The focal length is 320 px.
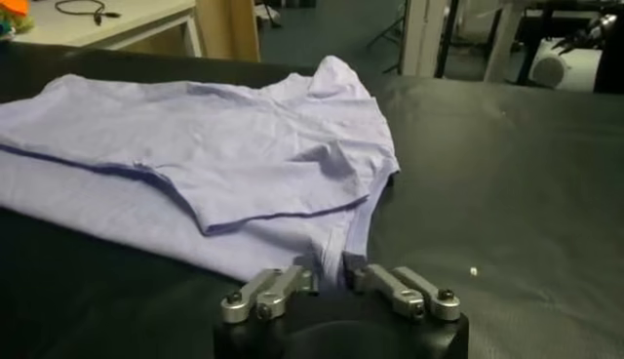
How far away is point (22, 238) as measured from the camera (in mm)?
277

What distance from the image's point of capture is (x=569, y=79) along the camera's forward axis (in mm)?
2116

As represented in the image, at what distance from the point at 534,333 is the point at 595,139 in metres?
0.295

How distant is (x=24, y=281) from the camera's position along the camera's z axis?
0.802ft

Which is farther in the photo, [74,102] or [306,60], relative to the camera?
[306,60]

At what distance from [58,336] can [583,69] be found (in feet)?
9.114

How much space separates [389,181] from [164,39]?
218.3cm

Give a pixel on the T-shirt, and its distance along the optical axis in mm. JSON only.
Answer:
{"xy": [224, 156], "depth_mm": 349}

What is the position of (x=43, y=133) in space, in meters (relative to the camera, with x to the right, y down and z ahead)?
(-0.342, -0.063, 0.403)

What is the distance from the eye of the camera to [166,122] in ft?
1.367

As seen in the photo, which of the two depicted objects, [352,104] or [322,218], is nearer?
[322,218]

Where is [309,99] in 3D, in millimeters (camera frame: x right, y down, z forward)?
(-8, -116, 449)

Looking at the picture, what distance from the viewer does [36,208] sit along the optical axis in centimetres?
29.4

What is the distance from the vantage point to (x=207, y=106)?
1.454 feet

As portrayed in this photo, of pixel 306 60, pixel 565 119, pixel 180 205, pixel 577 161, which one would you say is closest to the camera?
pixel 180 205

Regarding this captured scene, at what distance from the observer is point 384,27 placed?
3.573m

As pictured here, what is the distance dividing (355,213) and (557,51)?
8.443 ft

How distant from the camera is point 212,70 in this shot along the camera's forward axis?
57.7cm
